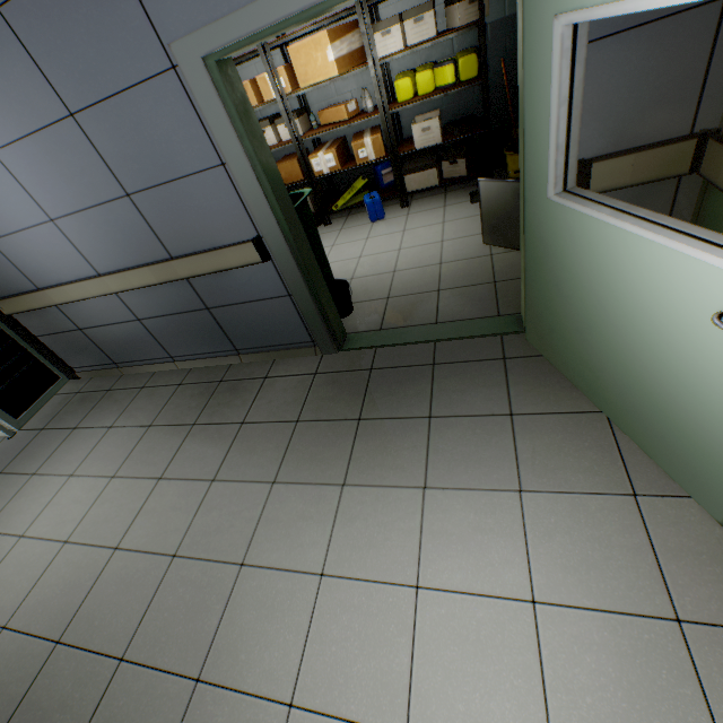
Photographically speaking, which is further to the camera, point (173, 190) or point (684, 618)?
point (173, 190)

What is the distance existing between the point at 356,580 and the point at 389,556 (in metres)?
0.20

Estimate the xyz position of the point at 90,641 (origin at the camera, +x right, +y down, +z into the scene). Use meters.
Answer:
(-1.49, 1.54, 1.99)

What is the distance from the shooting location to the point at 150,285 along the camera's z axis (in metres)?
2.99

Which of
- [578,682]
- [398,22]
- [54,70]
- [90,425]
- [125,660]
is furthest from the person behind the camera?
[398,22]

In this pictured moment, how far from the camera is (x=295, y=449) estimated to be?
254 cm

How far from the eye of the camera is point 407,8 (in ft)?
14.1

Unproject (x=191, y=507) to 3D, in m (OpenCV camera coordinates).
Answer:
(-1.15, 0.99, 2.44)

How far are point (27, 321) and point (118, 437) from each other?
1760 millimetres

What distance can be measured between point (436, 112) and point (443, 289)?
2812 mm

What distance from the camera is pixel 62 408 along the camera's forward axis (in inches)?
155

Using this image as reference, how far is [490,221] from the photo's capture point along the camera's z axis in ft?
11.1

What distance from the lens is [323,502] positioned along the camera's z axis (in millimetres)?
2180

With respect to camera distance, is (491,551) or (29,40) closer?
(491,551)

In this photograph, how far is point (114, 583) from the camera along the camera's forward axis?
2199 millimetres

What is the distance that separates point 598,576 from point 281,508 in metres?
1.65

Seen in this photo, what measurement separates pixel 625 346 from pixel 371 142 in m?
4.29

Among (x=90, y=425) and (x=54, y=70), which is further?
(x=90, y=425)

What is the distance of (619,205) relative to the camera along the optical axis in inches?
58.1

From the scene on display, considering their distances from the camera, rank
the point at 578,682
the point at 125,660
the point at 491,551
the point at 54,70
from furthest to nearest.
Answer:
the point at 54,70 → the point at 125,660 → the point at 491,551 → the point at 578,682

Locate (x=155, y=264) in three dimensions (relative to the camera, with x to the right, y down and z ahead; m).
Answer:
(-1.61, -0.76, 2.83)

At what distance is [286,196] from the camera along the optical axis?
97.0 inches

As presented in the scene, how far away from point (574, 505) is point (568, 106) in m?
1.78
